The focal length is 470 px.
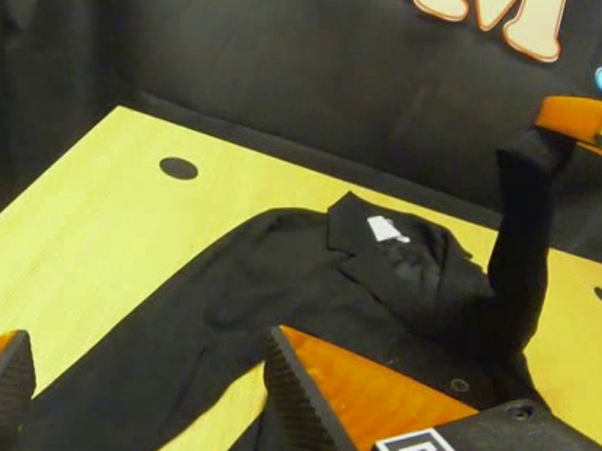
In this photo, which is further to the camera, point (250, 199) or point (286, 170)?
point (286, 170)

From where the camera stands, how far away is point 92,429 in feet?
0.801

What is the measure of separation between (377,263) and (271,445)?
304mm

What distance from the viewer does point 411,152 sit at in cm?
86.4

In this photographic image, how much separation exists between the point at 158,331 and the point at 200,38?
60.2 centimetres

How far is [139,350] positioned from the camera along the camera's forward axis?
310mm

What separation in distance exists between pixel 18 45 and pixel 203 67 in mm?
343

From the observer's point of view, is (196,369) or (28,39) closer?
(196,369)

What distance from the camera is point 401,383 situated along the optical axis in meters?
0.117

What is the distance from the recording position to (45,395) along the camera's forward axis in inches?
9.82

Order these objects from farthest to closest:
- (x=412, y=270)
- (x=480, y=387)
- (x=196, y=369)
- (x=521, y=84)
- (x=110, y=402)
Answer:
(x=521, y=84) > (x=412, y=270) > (x=480, y=387) > (x=196, y=369) > (x=110, y=402)

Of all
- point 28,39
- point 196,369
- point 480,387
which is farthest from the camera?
point 28,39

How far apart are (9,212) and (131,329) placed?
0.603 feet

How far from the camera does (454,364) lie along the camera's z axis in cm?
44.7

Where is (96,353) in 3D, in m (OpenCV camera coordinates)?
(-0.135, 0.108, 0.292)

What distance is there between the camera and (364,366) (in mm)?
125

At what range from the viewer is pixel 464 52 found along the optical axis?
2.496 ft

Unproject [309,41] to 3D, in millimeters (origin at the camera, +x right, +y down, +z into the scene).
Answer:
(29, -352, 736)

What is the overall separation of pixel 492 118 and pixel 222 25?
0.553 metres

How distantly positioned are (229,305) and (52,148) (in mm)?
646

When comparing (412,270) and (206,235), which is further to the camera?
(412,270)

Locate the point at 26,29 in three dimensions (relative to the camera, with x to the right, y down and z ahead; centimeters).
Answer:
(-46.4, -38.2, 62.1)

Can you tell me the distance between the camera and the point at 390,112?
817 mm
